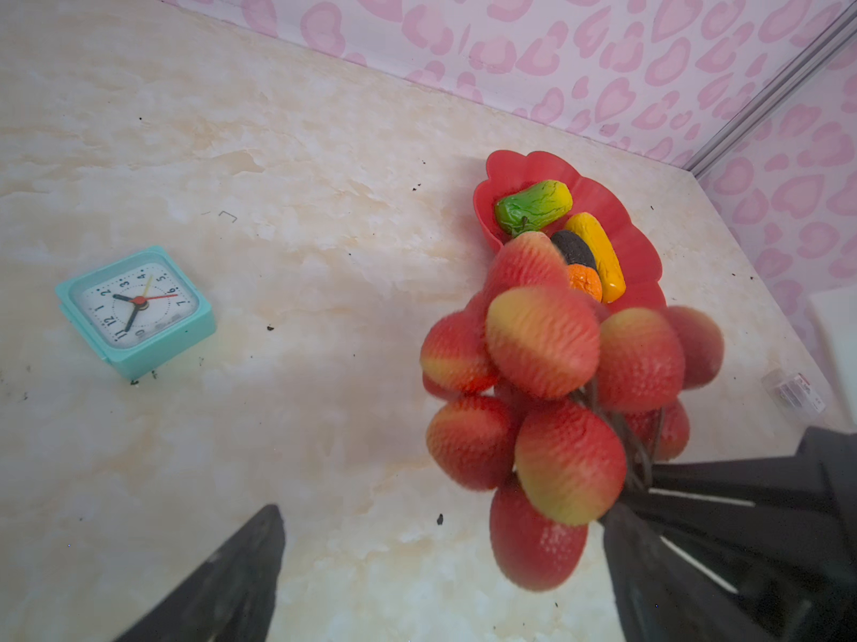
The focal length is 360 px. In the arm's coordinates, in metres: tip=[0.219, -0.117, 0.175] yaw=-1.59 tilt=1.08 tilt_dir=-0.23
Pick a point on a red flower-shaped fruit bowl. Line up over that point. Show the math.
Red flower-shaped fruit bowl: pixel (516, 171)
Where the gripper would land: (336, 553)
Error right in the picture ~ 0.153 m
Error up in the picture ~ 0.373 m
Picture right, in the arm's axes = (cos(yaw), sin(yaw)) = (cos(-1.59), sin(-1.59)) = (-0.019, -1.000)
Picture up, in the arm's axes = (-sin(yaw), cos(yaw)) = (1.000, -0.019)
Move = error right * picture right + error up * picture up = 0.153 * (-0.019, -1.000) + 0.373 * (1.000, -0.019) = (0.370, -0.160) m
Goal = tip + move = (0.219, -0.117) + (0.370, -0.160) = (0.589, -0.277) m
Length of the move = sqrt(0.370**2 + (-0.160)**2) = 0.403 m
Already lined up (within 0.02 m)? 0.403 >= 0.02, so no
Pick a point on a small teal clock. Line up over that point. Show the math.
Small teal clock: pixel (138, 310)
Where the gripper would land: (336, 553)
Error right in the picture ~ -0.142 m
Error up in the picture ~ 0.119 m
Picture right, in the arm's axes = (cos(yaw), sin(yaw)) = (cos(-1.59), sin(-1.59)) = (-0.019, -1.000)
Picture up, in the arm's axes = (-sin(yaw), cos(yaw)) = (1.000, -0.019)
Move = error right * picture right + error up * picture up = -0.142 * (-0.019, -1.000) + 0.119 * (1.000, -0.019) = (0.122, 0.140) m
Goal = tip + move = (0.219, -0.117) + (0.122, 0.140) = (0.341, 0.023) m
Length of the move = sqrt(0.122**2 + 0.140**2) = 0.186 m
Already lined up (within 0.02 m)? 0.186 >= 0.02, so no
